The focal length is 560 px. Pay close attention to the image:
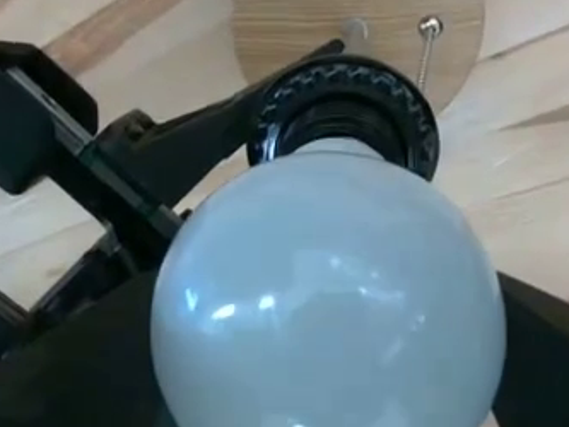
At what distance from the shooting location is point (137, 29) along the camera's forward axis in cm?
39.9

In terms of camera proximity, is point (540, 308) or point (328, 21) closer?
point (540, 308)

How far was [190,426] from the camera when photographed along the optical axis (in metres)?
0.087

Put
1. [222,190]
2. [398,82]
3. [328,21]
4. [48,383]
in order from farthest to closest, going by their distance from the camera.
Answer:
[328,21] → [398,82] → [222,190] → [48,383]

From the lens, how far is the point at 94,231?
0.509 metres

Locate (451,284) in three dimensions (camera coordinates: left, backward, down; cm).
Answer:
(-2.4, -7.9, 1.0)

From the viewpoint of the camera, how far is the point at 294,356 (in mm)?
78

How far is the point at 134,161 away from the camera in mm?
160

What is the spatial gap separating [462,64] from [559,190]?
0.109 meters

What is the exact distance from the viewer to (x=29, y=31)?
42.9 centimetres

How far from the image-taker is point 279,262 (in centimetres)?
7.8

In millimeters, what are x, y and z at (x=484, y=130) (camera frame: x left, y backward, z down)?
(-130, -357, -54)

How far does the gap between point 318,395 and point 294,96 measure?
10.0cm

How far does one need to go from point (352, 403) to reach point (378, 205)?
0.092 feet

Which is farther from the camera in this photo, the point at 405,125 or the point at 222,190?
the point at 405,125

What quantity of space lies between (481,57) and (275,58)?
0.126 meters

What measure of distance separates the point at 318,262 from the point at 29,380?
39mm

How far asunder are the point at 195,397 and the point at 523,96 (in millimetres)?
320

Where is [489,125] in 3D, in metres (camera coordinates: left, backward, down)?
(-0.132, -0.355, -0.057)

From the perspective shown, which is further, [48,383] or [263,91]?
[263,91]

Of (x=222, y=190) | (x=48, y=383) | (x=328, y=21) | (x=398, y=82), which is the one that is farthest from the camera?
(x=328, y=21)

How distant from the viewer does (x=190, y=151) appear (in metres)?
0.168

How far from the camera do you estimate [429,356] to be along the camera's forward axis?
0.077 m
